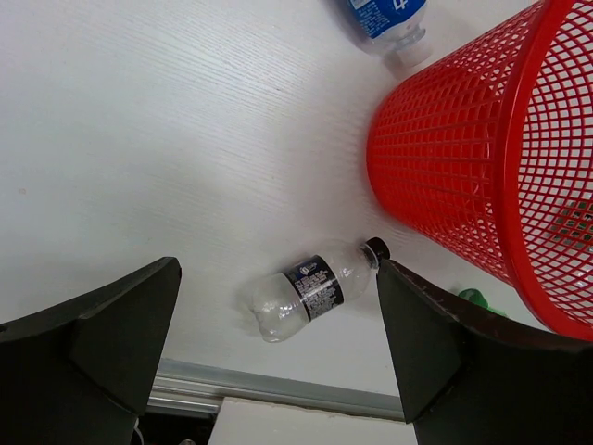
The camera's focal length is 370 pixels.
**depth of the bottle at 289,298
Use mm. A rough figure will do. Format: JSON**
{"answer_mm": 339}

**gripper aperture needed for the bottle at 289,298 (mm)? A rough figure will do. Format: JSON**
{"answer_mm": 54}

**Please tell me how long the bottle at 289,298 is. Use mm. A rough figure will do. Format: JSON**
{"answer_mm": 152}

